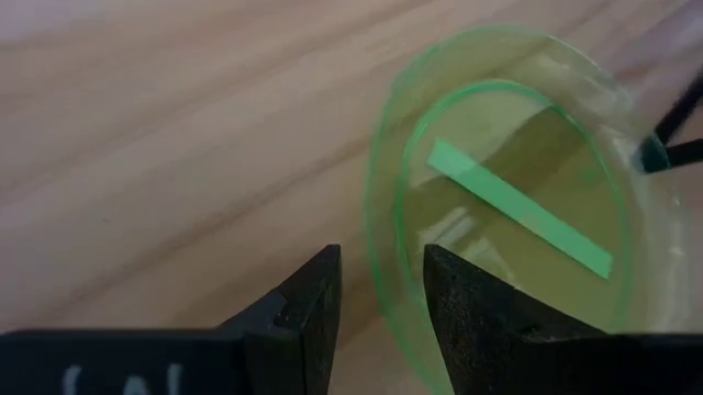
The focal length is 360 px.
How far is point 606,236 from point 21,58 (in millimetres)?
221

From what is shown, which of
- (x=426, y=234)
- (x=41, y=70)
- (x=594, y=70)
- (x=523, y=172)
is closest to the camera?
(x=41, y=70)

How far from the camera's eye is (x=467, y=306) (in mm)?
74

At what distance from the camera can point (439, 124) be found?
0.452 feet

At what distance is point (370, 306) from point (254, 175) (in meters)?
0.06

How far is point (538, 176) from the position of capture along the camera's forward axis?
0.15 meters

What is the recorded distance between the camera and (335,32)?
12.8 centimetres

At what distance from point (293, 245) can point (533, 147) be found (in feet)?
0.37

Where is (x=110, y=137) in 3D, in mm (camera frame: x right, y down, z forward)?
(-67, -17, 96)

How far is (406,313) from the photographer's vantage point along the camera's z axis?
12.0 cm

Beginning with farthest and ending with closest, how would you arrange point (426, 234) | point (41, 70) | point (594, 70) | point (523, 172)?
point (594, 70) → point (523, 172) → point (426, 234) → point (41, 70)

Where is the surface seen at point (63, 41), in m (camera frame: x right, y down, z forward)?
(-0.080, -0.044, 0.096)

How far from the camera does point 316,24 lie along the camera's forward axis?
125 millimetres

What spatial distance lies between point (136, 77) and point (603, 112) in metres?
0.20

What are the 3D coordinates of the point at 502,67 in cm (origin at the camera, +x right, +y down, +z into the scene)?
(6.5, -5.9, 15.5)

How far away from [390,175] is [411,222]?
0.060ft

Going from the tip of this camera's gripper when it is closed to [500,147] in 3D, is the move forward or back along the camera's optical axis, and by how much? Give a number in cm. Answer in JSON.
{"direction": "forward", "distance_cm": 3.8}

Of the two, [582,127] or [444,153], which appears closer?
[444,153]

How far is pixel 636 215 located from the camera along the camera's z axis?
0.562 ft

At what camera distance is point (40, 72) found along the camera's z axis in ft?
0.30

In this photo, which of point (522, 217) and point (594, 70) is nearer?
point (522, 217)

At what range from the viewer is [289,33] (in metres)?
0.12

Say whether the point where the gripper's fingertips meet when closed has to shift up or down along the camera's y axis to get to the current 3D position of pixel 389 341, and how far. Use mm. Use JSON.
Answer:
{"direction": "down", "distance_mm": 27}

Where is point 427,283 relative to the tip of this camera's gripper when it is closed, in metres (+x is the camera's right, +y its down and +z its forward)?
(0.010, 0.004, -0.011)

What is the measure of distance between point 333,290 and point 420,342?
0.164ft

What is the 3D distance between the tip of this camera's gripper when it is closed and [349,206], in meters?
0.02

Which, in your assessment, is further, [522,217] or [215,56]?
[522,217]
